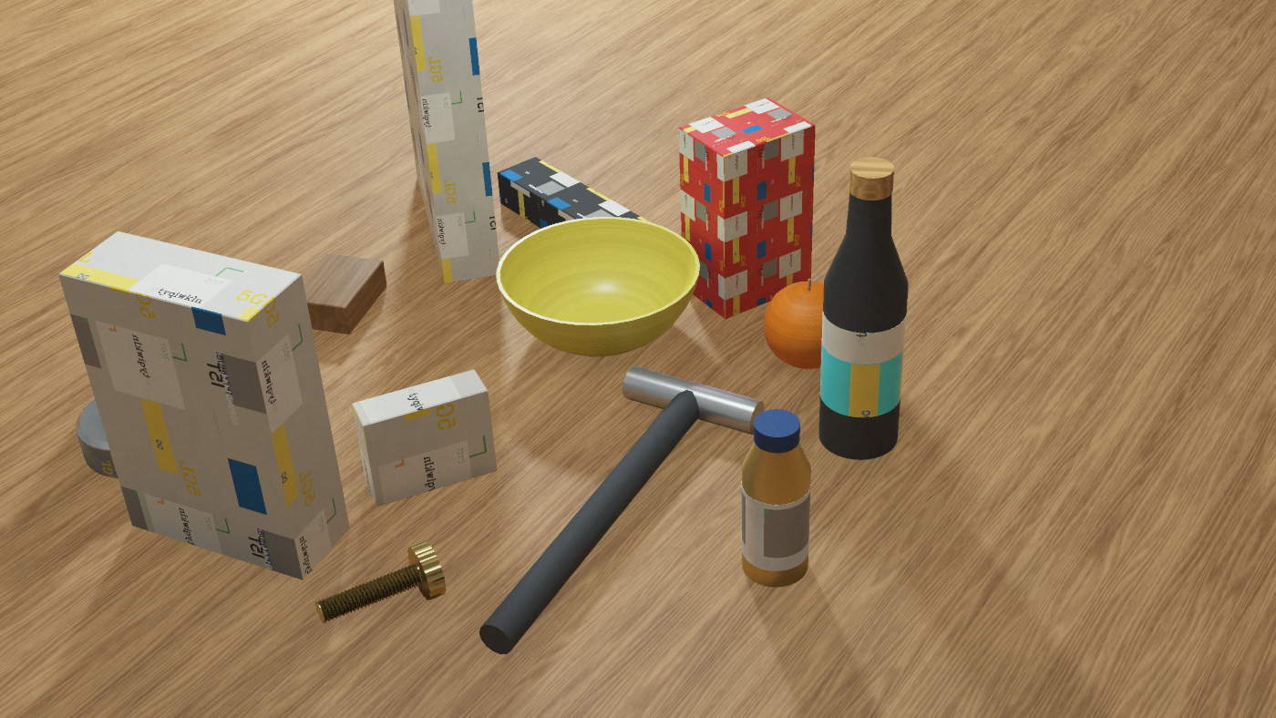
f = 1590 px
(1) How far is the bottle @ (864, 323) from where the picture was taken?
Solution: Somewhere near 111.9 centimetres.
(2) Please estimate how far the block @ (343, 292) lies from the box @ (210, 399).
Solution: The distance is about 33.2 centimetres.
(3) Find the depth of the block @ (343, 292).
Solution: That's 135.7 centimetres.
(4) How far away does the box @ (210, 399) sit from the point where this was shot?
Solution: It's about 103.7 centimetres away.
